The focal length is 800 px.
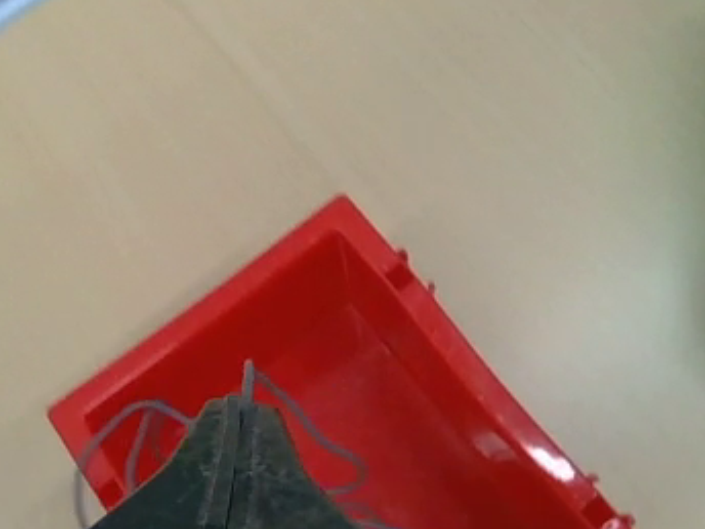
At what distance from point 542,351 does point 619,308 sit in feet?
0.115

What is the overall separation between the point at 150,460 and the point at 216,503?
0.200 metres

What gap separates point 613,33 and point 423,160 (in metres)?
0.101

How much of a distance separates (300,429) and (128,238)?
0.115 metres

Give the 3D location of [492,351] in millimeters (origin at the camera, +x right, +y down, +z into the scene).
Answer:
(55, 35, 323)

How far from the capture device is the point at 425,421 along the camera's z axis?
0.309m

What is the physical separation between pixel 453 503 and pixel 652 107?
0.609ft

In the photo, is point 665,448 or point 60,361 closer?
point 665,448

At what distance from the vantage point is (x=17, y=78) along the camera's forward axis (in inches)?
14.95

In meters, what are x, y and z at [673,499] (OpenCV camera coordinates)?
(0.118, 0.087, 0.300)

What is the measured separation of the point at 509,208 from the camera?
343 mm

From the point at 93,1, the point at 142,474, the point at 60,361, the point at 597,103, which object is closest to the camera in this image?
the point at 142,474

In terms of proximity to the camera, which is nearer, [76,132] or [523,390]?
[523,390]

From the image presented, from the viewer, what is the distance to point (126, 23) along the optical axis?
38.6cm

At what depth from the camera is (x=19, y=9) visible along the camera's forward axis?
39.3 centimetres

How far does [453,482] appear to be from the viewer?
11.87 inches

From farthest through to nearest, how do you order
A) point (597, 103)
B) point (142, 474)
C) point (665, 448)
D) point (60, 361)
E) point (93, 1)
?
1. point (93, 1)
2. point (597, 103)
3. point (60, 361)
4. point (665, 448)
5. point (142, 474)

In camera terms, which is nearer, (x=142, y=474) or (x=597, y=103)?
(x=142, y=474)

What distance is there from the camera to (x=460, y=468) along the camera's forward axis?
0.302 meters

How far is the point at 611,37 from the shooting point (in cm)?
36.7

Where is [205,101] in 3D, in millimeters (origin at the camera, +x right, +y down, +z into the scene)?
(-67, -74, 369)

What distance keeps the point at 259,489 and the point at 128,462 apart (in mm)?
174

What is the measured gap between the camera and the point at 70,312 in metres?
0.338
